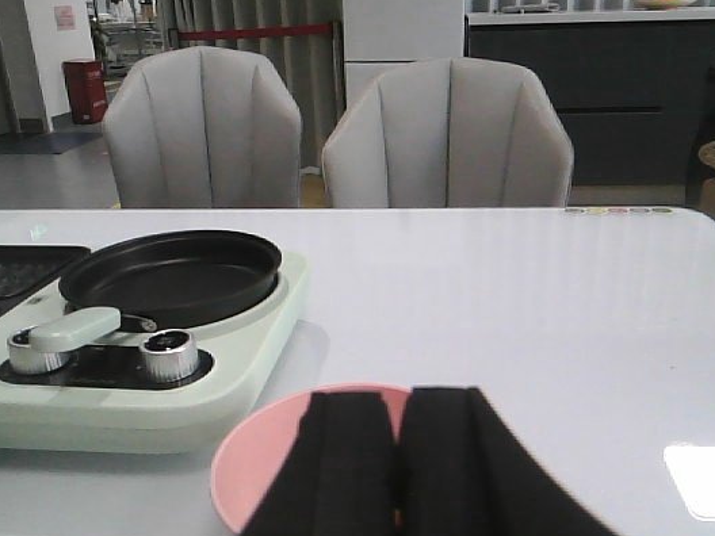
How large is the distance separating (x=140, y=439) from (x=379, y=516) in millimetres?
340

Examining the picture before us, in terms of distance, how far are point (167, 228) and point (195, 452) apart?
488mm

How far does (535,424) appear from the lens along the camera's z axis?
0.45 meters

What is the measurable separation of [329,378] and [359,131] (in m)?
0.87

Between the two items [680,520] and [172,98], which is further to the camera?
[172,98]

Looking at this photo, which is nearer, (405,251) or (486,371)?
(486,371)

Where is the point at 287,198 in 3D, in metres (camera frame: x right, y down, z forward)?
(-0.184, -0.184, 1.762)

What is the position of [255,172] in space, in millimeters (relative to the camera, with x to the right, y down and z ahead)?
(-273, -255, 1788)

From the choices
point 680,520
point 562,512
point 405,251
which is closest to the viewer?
point 562,512

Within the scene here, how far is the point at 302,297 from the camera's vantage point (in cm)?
55.3

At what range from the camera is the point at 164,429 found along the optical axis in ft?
1.26

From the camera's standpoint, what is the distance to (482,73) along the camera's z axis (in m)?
1.31

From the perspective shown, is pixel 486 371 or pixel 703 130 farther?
pixel 703 130

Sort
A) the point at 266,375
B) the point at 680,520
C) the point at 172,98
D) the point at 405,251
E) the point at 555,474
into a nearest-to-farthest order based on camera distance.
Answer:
the point at 680,520, the point at 555,474, the point at 266,375, the point at 405,251, the point at 172,98

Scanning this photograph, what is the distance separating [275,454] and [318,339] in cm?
20.9

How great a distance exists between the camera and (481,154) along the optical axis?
51.66 inches

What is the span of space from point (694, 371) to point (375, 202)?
2.893 ft

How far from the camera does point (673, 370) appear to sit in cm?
50.2

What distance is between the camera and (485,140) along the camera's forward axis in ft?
4.28

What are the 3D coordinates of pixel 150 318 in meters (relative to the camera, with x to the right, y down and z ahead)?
(-0.139, 0.034, 0.458)

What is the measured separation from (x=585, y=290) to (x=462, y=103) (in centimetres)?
76.9

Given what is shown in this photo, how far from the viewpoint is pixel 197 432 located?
15.33 inches

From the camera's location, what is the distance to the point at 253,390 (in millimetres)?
416
